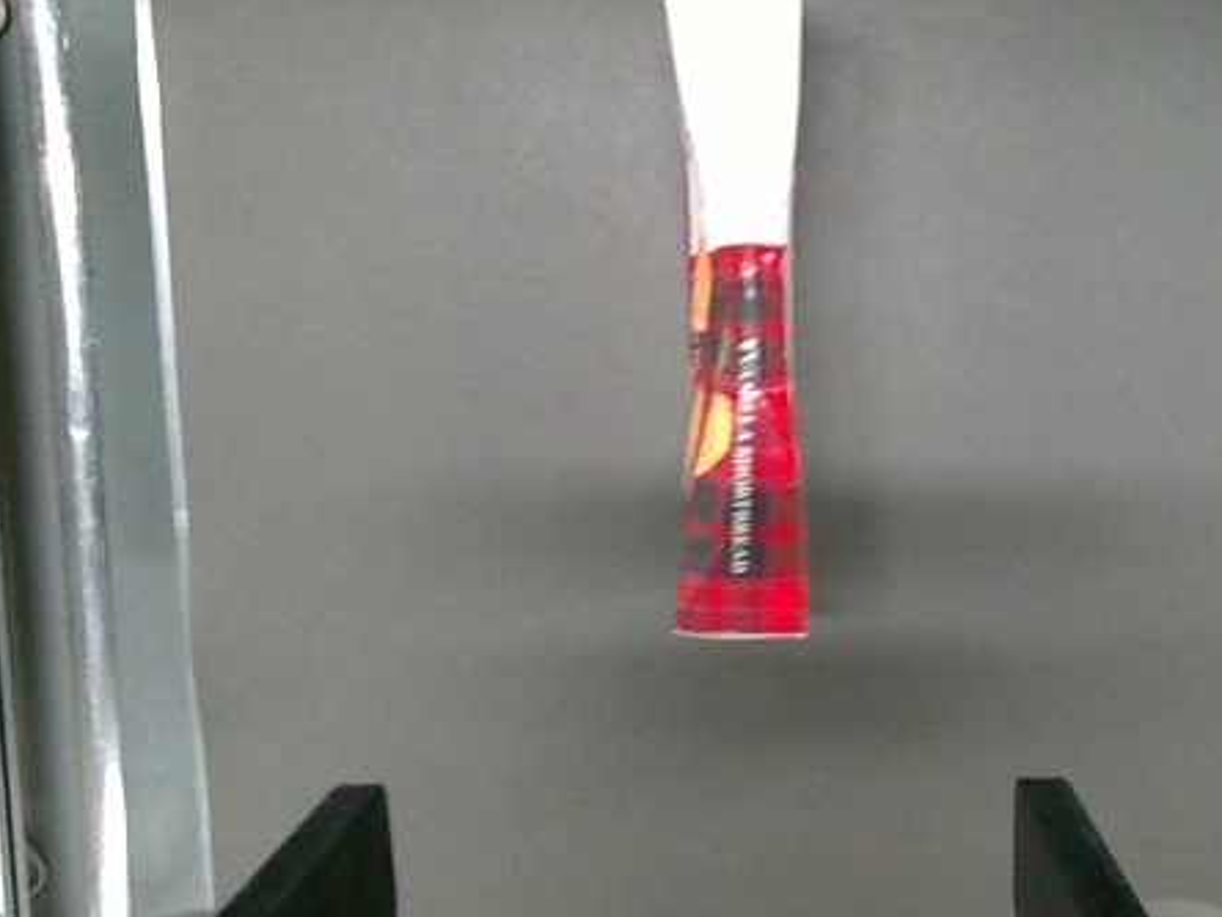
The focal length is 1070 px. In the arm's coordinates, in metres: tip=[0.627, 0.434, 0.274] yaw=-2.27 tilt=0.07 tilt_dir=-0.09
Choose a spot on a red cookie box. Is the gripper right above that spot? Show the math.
Red cookie box: at (733, 282)
Going straight down, the gripper lands at: (752, 556)
Error right in the image ≈ -0.004 m
Error up in the image ≈ 0.084 m
Image right, in the arm's axes = (cos(yaw), sin(yaw)) = (cos(-2.27), sin(-2.27)) = (-0.644, -0.765)
Image up, in the arm's axes = (-sin(yaw), cos(yaw)) = (0.765, -0.644)
Move = error right × image right + error up × image up = -0.004 × (-0.644, -0.765) + 0.084 × (0.765, -0.644) = (0.067, -0.051) m
Target = tip + move = (0.627, 0.434) + (0.067, -0.051) = (0.694, 0.383) m
Distance to move = √(0.067² + (-0.051)²) = 0.084 m
Lined up (within 0.02 m)? 0.084 ≥ 0.02, so no
